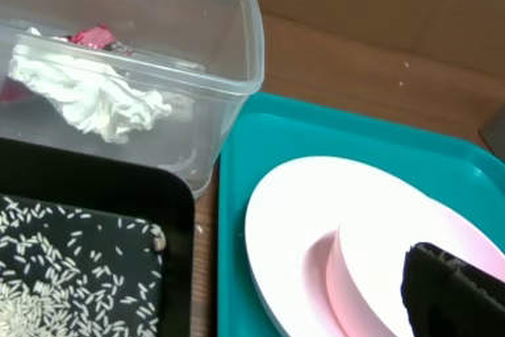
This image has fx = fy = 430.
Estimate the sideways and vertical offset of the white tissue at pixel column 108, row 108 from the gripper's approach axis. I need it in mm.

Left: 58 millimeters, down: 47 millimeters.

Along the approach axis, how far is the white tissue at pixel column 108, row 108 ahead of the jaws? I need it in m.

Roughly 0.172 meters.

